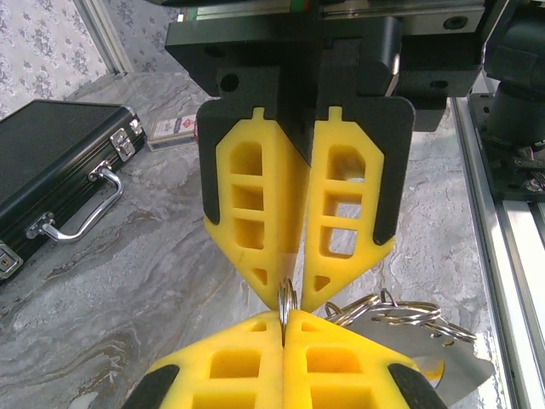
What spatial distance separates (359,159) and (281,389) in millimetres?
63

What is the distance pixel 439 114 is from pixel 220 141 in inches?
3.23

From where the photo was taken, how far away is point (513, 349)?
0.233 meters

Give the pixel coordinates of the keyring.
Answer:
[287,298]

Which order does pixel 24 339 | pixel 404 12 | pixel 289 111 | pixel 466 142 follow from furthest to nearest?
pixel 466 142, pixel 24 339, pixel 289 111, pixel 404 12

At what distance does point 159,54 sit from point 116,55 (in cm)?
10.8

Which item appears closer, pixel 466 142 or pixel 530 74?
pixel 530 74

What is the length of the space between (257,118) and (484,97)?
46.4 centimetres

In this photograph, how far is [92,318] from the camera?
0.991 feet

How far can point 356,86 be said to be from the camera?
8.8cm

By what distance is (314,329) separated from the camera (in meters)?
0.079

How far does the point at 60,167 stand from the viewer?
14.95 inches

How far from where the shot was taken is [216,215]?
0.108 metres

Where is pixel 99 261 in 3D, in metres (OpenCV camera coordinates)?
(-0.187, 0.059, 0.350)

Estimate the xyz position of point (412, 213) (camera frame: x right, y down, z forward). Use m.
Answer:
(0.136, 0.008, 0.333)

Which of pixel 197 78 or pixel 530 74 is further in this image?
pixel 530 74

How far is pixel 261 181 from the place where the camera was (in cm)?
10.1

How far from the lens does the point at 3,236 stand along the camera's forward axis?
0.332 m
